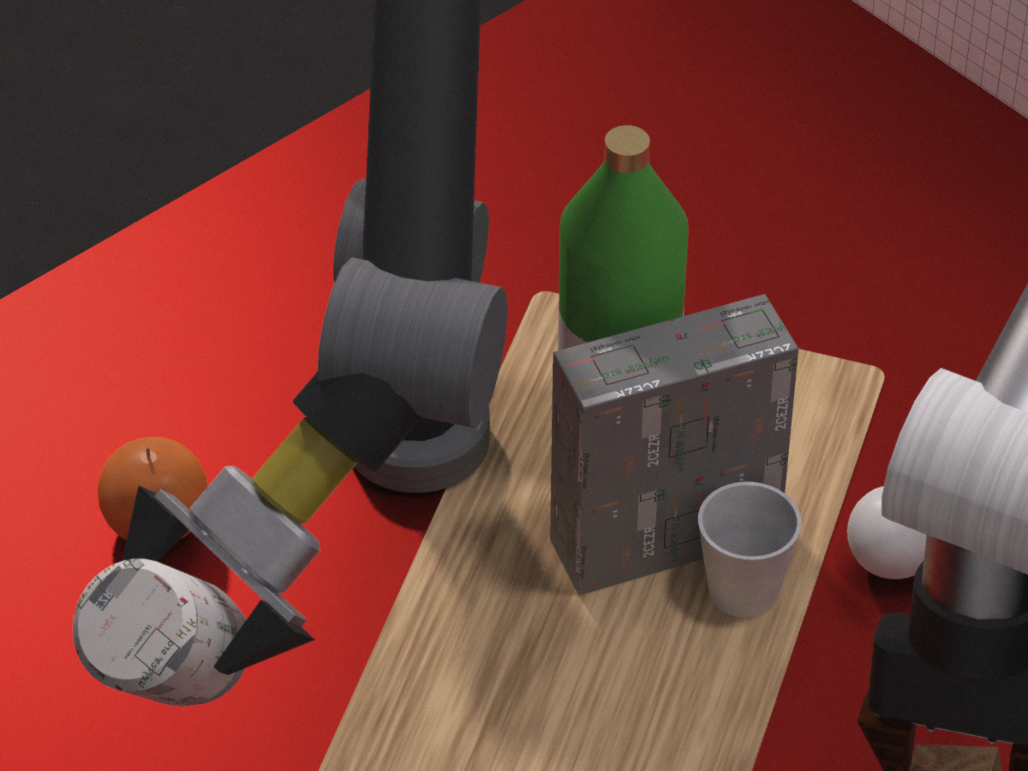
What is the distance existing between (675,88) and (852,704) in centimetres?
64.7

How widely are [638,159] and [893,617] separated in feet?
1.62

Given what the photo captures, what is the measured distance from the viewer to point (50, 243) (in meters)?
3.62

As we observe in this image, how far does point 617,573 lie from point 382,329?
1.751 ft

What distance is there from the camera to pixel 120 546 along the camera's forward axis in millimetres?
2325

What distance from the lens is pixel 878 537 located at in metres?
2.26

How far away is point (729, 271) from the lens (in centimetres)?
252.0

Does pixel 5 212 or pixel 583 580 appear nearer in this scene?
pixel 583 580

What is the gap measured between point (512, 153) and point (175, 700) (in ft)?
2.87

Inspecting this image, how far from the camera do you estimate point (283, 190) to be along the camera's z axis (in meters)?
2.58

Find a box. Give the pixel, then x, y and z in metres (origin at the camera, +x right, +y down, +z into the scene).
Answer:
(664,435), at (0.102, 0.034, 2.201)

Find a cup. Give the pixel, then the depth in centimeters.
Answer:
(747, 546), 229.9 centimeters

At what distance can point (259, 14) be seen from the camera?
3.90 m

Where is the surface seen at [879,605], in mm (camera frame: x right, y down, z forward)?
(259, 155, 2289)

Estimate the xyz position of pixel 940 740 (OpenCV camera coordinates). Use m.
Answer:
(0.291, 0.242, 2.207)

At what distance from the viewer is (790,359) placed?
2194mm

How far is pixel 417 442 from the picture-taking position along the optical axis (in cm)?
234.6

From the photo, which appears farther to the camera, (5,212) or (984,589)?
(5,212)

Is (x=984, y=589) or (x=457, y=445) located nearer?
(x=984, y=589)
